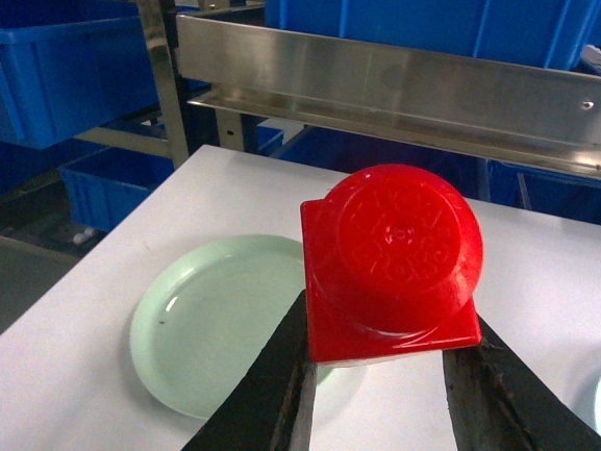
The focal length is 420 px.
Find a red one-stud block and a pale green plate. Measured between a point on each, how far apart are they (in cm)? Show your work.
Red one-stud block: pixel (394, 252), depth: about 6.8 cm
Pale green plate: pixel (211, 310), depth: about 36.6 cm
Offset across the image: about 14.8 cm
Depth offset = 36.6 - 6.8 = 29.8 cm
Distance = sqrt(offset across the image^2 + depth offset^2) = sqrt(14.8^2 + 29.8^2) = 33.3 cm
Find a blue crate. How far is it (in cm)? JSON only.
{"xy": [522, 7], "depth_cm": 37.1}
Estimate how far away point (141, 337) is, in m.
0.334
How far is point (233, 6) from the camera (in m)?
0.578
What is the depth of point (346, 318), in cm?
7.5
